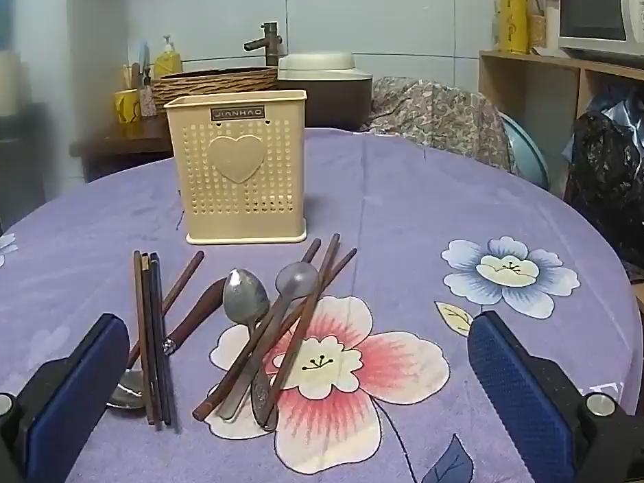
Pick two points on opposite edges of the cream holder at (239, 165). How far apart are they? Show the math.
Real span ≈ 13.1 cm
Edge pixels: (177, 168), (303, 165)
Span in the image = √((303 − 177)² + (168 − 165)²) = 126 px
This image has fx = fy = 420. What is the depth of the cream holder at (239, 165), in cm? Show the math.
Depth = focal length × real span ÷ span in the image = 420 × 13.1 ÷ 126 = 43.7 cm
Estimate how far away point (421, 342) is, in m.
0.290
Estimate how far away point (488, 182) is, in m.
0.596
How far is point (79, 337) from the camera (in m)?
0.298
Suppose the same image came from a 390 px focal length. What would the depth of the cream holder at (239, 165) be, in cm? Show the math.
Depth = focal length × real span ÷ span in the image = 390 × 13.1 ÷ 126 = 40.5 cm
